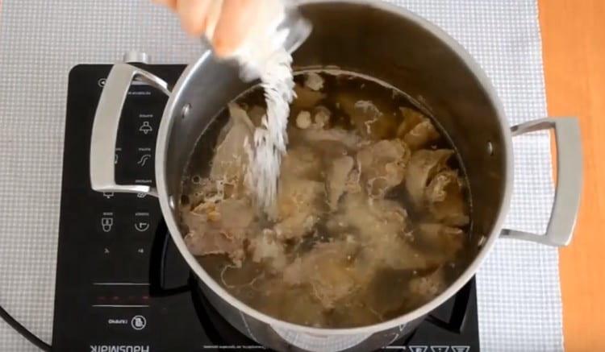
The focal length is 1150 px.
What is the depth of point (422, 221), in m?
0.872
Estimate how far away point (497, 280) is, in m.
0.894
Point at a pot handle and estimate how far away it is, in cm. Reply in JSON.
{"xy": [111, 126], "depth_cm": 79.0}
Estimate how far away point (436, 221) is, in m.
0.873
